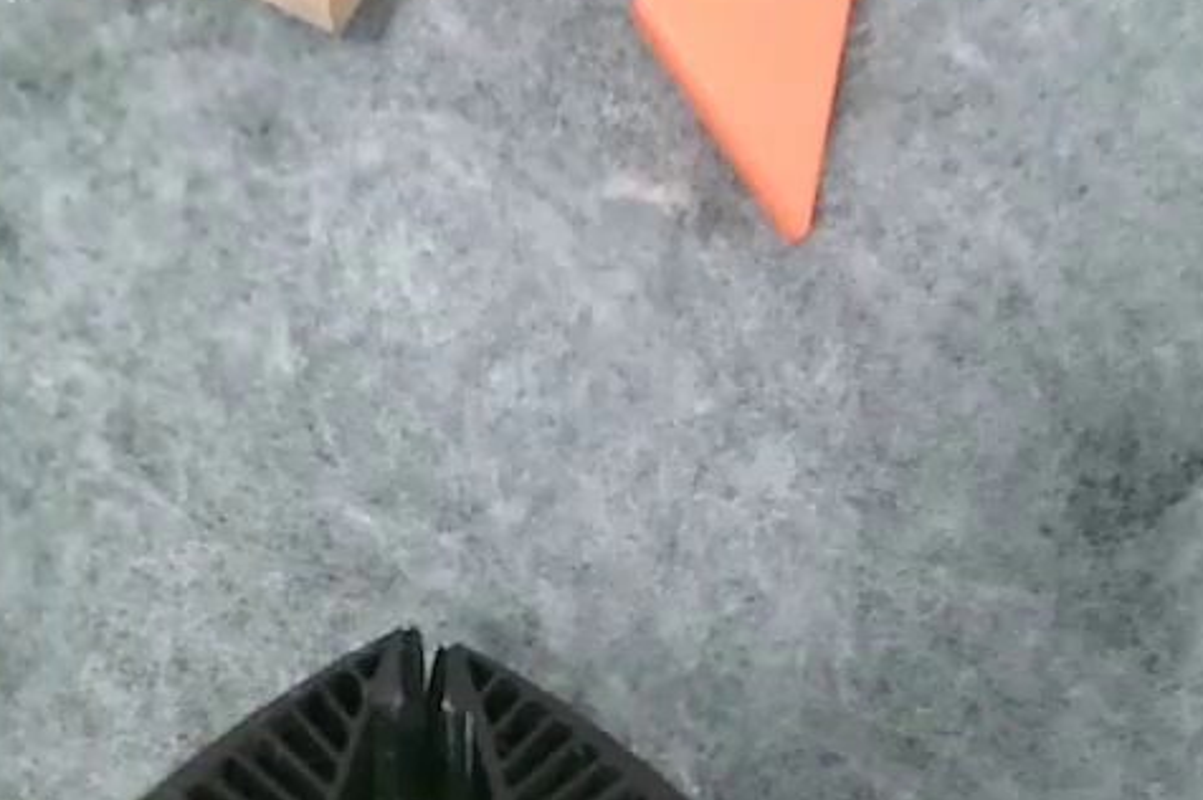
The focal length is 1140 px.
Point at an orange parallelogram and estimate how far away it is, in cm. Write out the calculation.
Position in the image: (758, 11)
Edge pixels: (639, 29), (838, 63)
Size in the image = √((838 − 639)² + (63 − 29)²) = 202 px
Physical size ≈ 2.7 cm
Distance from the camera = focal length × physical size ÷ size in the image = 1140 × 2.7 ÷ 202 = 15.2 cm
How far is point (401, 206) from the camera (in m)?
0.158
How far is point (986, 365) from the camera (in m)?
0.159
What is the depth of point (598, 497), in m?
0.157
